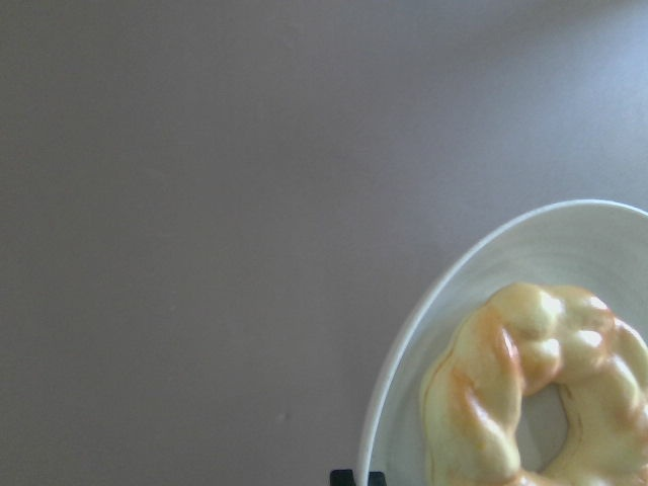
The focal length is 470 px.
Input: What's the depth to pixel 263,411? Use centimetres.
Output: Along the camera's viewing axis, pixel 263,411 is 22.5 centimetres out.
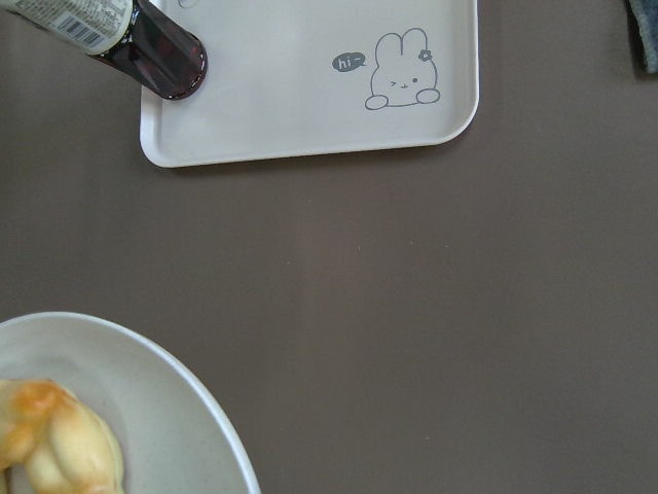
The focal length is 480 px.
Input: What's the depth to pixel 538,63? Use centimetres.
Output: Along the camera's viewing axis, pixel 538,63 is 34.9 centimetres out.
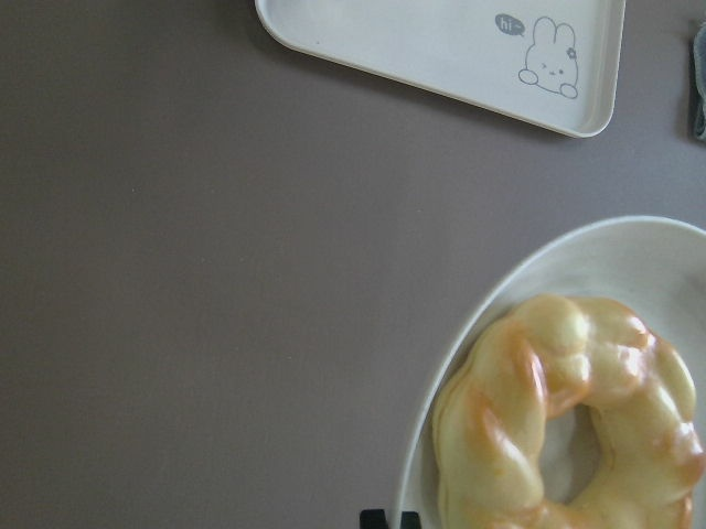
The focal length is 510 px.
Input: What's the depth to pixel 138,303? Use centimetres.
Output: Along the camera's viewing axis, pixel 138,303 is 32.8 centimetres out.
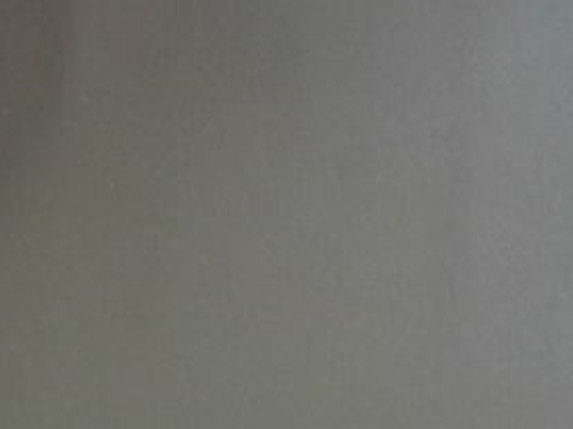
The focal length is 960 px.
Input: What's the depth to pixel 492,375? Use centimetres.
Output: Along the camera's viewing axis, pixel 492,375 is 35.4 centimetres out.
